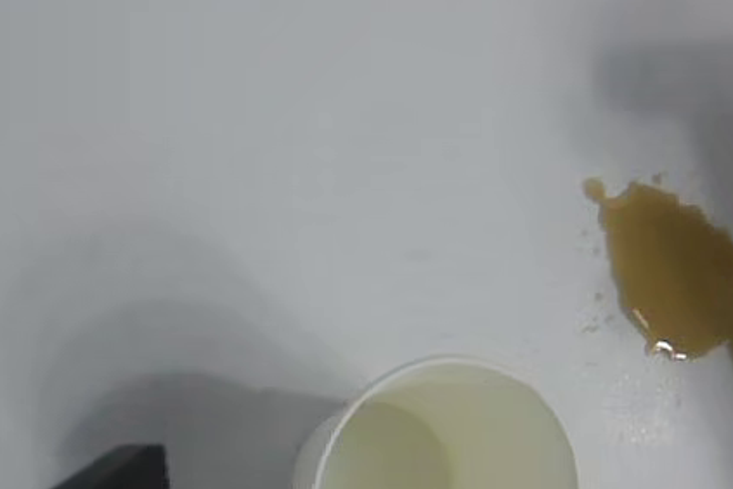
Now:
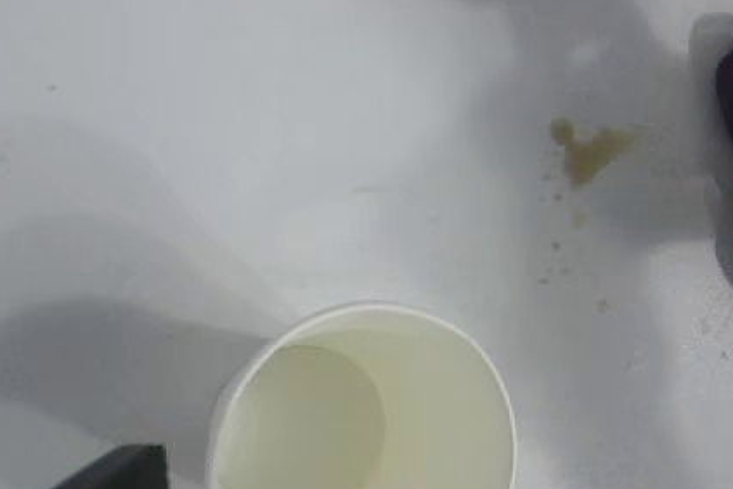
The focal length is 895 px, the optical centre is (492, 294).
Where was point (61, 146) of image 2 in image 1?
[153, 238]
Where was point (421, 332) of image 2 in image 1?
[485, 382]
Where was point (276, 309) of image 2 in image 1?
[348, 372]
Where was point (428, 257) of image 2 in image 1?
[484, 315]
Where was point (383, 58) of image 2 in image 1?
[432, 137]
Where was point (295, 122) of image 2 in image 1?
[356, 201]
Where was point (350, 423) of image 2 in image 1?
[422, 475]
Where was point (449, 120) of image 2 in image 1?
[495, 188]
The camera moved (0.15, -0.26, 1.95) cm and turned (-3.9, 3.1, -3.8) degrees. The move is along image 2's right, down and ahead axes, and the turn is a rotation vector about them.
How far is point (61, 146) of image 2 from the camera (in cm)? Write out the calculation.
Match in image 1: (153, 238)
Lens distortion: small
With the camera's turn undone = (153, 238) rotated by (3.9, -3.1, 3.8) degrees = (100, 150)
Parallax in x = 100 - 61 = 39 px
Pixels from centre = 100 - 492 = -392 px
Depth = (focal length * move right - pixels from centre * move ahead) / parallax = (895 * 0.15 - (-392) * 1.95) / 39 = (134.25 - (-764.4)) / 39 = 898.65 / 39 = 23.0 cm
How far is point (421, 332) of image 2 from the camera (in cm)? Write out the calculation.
Match in image 1: (485, 382)
Lens distortion: small
With the camera's turn undone = (485, 382) rotated by (3.9, -3.1, 3.8) degrees = (433, 319)
Parallax in y = 319 - 332 = -13 px
Pixels from centre = 319 - 294 = 25 px
Depth = (focal length * move down - pixels from centre * move ahead) / parallax = (895 * (-0.26) - 25 * 1.95) / (-13) = (-232.7 - 48.75) / (-13) = -281.45 / (-13) = 21.6 cm
